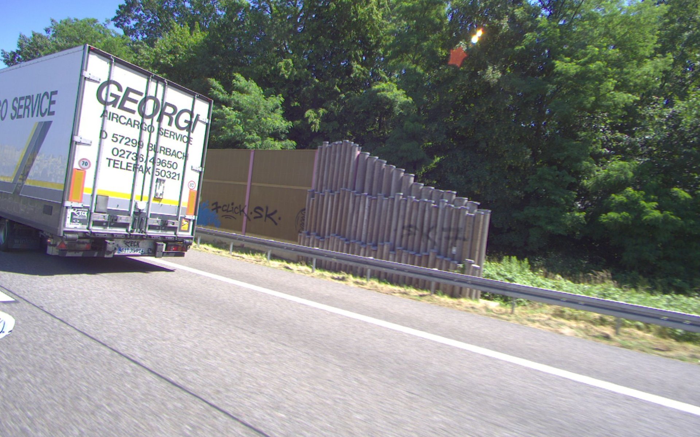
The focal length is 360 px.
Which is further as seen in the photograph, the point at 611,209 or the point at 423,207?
the point at 611,209

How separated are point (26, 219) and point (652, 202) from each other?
2577 centimetres

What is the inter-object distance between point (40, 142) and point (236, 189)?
11232 millimetres

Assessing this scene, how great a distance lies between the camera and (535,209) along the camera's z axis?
2142 centimetres

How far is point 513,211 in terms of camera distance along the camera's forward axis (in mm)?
22646

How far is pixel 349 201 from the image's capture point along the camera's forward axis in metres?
14.2

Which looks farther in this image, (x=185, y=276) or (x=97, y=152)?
(x=185, y=276)

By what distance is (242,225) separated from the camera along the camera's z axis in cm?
1775

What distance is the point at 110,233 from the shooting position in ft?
19.6

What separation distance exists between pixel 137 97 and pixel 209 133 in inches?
59.3

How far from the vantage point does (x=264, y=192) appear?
1704 centimetres

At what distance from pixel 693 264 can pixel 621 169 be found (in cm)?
598

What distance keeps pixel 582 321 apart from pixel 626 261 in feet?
49.3

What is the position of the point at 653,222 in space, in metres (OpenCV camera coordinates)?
(15.42, -0.28, 18.37)

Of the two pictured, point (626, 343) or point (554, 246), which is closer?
point (626, 343)

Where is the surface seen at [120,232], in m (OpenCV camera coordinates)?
(-3.92, 0.07, 6.12)

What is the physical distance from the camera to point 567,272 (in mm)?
21034

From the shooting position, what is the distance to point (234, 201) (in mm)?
18092

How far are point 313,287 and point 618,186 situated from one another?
2119 cm

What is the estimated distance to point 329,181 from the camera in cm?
1500

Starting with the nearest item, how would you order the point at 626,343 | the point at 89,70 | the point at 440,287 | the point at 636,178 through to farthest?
the point at 89,70
the point at 626,343
the point at 440,287
the point at 636,178

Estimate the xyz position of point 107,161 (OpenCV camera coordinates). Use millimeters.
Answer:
(-3703, -974, 5450)

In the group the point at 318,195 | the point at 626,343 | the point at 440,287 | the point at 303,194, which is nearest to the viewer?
the point at 626,343
